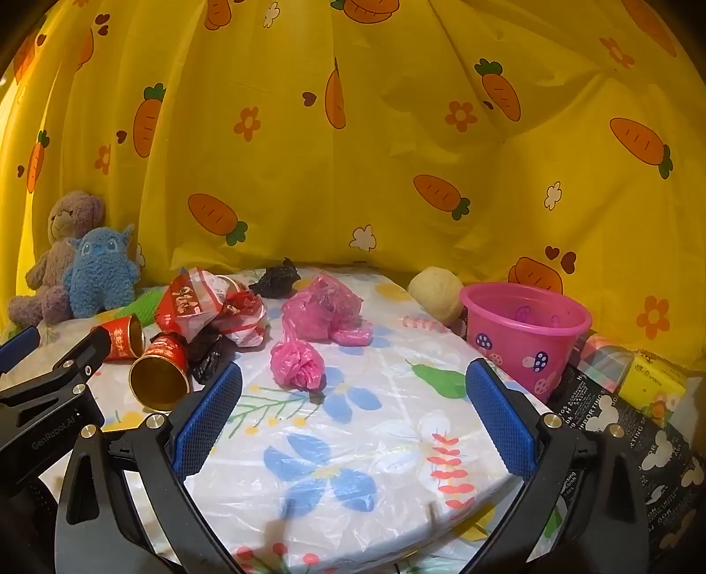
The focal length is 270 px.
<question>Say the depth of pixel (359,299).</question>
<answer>About 42.8 cm.</answer>
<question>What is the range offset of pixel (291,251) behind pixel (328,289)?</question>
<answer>Something like 23.7 cm.</answer>
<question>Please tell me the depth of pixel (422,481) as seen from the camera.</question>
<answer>About 18.9 cm from the camera.</answer>
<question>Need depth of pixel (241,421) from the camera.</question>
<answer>Estimated at 24.5 cm.</answer>
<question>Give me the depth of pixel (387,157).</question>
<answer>Its depth is about 61.6 cm.</answer>
